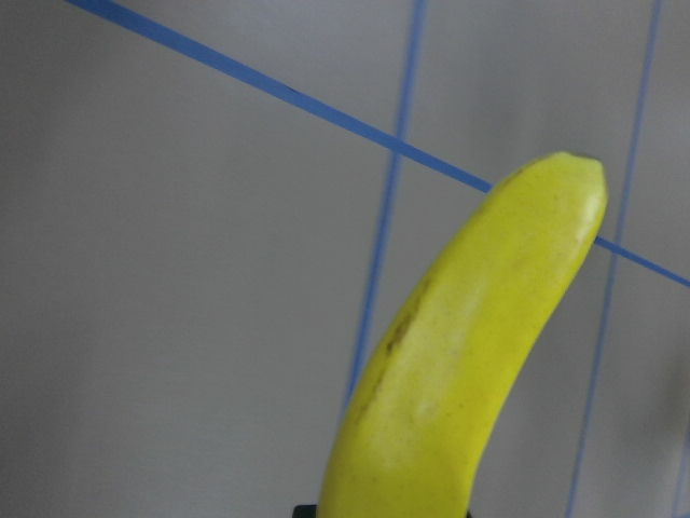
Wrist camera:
Roughly how far is the spot at pixel (x=552, y=378) from the spot at pixel (x=253, y=21) in the actual scene? Answer: 48.2 centimeters
If I'm looking through this camera, how far away is the spot at pixel (x=149, y=272)? Answer: 28.3 centimeters
Looking from the camera, how much further away is the spot at pixel (x=401, y=300) than the spot at pixel (x=253, y=21)? Answer: 10.2 centimeters
between the spot at pixel (x=585, y=447) and the spot at pixel (x=211, y=46) which is further from camera Answer: The spot at pixel (x=585, y=447)
